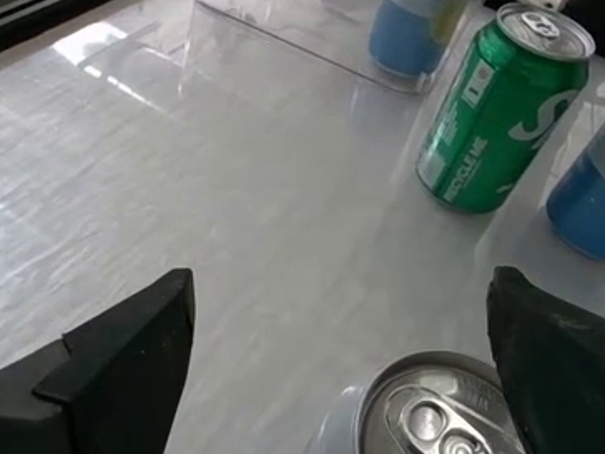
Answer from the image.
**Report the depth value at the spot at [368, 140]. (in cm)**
Approximately 40 cm.

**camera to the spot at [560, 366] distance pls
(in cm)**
Approximately 8 cm.

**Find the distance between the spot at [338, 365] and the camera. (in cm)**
Approximately 28 cm.

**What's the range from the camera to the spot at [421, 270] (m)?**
Approximately 0.33 m.

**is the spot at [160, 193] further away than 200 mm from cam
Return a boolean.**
True

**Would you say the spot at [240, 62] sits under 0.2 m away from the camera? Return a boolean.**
False

